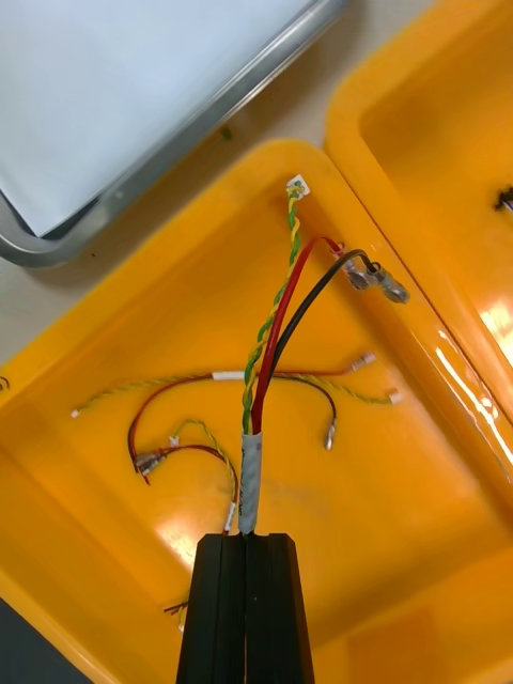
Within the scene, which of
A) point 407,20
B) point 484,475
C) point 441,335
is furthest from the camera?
point 484,475

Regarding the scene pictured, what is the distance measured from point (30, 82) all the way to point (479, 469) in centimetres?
37.5

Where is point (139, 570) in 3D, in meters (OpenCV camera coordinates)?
(-0.084, 0.179, 0.327)

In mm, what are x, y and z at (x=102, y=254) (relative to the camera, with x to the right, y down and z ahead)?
(-93, -55, 268)

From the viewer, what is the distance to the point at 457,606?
11.75 inches

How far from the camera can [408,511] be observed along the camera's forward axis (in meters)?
0.305

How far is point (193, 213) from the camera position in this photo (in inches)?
7.63

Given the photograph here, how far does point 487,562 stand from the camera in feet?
1.016

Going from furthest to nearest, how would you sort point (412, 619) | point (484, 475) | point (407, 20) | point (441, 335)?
1. point (412, 619)
2. point (484, 475)
3. point (407, 20)
4. point (441, 335)

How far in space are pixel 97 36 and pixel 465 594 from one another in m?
0.433

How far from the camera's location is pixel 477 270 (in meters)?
0.257

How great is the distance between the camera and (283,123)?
24.3 cm

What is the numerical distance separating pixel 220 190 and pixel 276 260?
80mm

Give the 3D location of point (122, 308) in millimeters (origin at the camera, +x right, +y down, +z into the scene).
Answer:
(-62, -16, 209)

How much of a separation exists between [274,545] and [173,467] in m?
0.218

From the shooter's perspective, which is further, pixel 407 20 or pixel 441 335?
pixel 407 20

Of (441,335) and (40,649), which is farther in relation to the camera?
(40,649)

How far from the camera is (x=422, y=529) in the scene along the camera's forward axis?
1.012 feet

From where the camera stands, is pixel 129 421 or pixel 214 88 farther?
pixel 129 421

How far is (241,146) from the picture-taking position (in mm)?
247

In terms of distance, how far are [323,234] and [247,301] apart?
0.226 ft

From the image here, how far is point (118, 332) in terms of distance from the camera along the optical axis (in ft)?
0.911

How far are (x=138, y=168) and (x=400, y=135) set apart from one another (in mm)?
149
